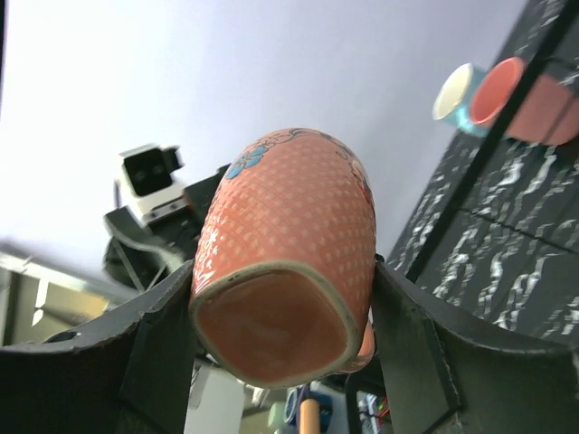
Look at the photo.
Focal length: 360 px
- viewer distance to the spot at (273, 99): 728 mm.
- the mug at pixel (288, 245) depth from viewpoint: 104 mm.
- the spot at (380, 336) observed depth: 123 mm.
